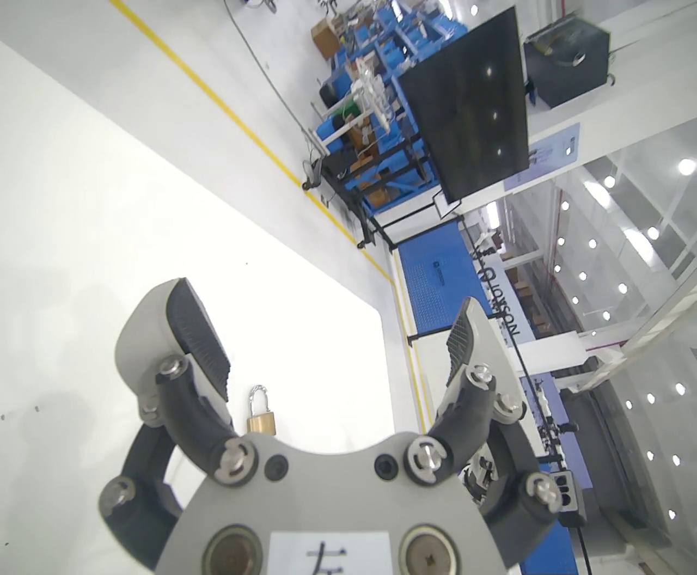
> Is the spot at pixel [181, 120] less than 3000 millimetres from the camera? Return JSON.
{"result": true}
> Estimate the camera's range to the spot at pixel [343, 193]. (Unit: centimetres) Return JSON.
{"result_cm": 274.3}
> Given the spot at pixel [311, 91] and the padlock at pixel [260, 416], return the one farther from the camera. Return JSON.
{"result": "spot at pixel [311, 91]"}
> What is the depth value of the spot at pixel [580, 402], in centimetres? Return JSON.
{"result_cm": 560.6}
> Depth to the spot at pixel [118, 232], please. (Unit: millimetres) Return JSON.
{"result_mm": 293}
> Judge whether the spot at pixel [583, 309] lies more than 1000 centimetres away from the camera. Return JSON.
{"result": false}
